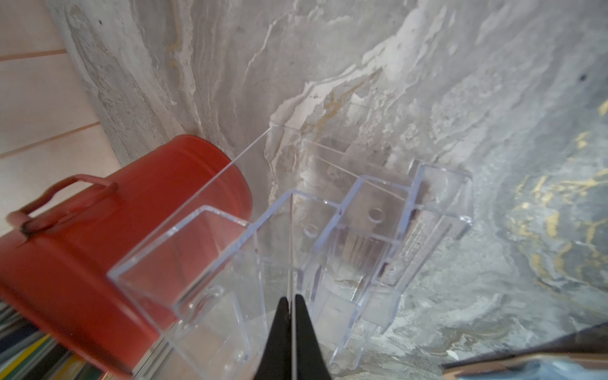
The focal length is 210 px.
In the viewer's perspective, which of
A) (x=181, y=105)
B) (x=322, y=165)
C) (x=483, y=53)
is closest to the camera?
(x=483, y=53)

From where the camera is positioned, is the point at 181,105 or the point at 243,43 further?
the point at 181,105

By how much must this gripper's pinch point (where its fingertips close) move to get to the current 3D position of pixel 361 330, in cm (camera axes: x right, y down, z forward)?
(7.5, 8.6, 12.1)

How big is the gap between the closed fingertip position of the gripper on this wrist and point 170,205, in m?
0.083

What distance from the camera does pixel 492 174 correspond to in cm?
9.3

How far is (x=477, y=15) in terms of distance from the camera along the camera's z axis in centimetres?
7.0

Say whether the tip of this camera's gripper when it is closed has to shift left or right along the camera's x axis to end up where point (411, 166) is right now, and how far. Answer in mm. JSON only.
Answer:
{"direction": "right", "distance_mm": 62}

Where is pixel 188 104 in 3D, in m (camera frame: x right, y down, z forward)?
(-0.070, -0.053, 0.148)

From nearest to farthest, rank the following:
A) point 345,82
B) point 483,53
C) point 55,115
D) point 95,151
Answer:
point 483,53, point 345,82, point 55,115, point 95,151

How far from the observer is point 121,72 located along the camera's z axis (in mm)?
159

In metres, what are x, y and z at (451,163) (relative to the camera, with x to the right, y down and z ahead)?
(0.075, -0.010, 0.098)

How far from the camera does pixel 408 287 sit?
0.154 metres

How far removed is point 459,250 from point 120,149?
0.301 metres

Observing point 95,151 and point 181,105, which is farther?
point 95,151

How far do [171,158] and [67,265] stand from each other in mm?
73

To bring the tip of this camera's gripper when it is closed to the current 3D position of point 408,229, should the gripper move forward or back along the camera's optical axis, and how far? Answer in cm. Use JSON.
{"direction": "forward", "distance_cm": 3.2}

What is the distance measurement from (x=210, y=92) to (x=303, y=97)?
0.062 metres

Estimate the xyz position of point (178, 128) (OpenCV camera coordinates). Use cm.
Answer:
(-8.6, -4.2, 16.5)

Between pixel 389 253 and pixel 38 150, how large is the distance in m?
0.334

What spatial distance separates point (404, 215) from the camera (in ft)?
0.387

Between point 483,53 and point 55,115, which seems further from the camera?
point 55,115

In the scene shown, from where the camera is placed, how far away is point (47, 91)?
7.95 inches

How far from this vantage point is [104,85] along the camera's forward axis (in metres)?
0.175

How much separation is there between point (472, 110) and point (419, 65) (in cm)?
2.7

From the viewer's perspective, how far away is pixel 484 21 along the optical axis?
0.070 metres

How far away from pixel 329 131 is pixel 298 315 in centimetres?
8.3

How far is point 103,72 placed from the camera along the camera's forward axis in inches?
6.57
